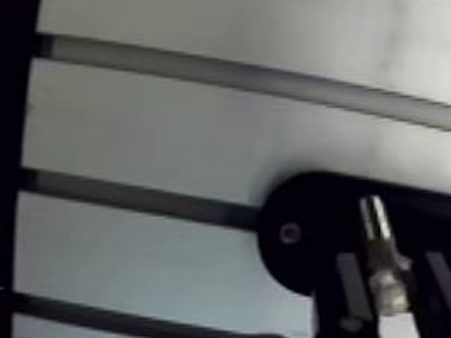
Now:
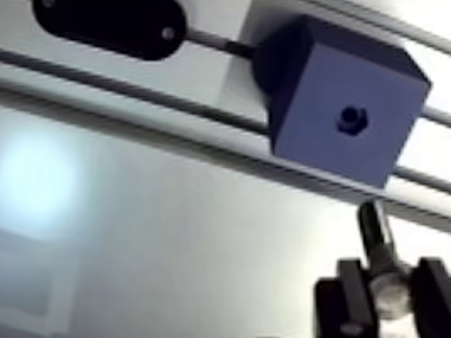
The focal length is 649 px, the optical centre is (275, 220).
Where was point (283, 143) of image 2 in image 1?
out of view
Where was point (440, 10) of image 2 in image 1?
out of view
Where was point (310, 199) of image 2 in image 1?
out of view
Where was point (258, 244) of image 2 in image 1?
out of view
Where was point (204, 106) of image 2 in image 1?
out of view
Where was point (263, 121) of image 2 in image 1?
out of view
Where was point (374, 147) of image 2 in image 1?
out of view
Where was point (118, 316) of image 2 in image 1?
out of view
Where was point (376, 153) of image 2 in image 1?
out of view
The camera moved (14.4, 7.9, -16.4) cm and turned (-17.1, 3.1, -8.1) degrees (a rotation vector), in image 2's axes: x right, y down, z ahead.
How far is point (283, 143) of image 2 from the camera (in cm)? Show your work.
Match in image 1: out of view, so can't triangulate
Estimated depth ≈ 37.9 cm
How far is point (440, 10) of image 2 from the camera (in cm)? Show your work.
Match in image 1: out of view, so can't triangulate
Estimated depth ≈ 40.8 cm
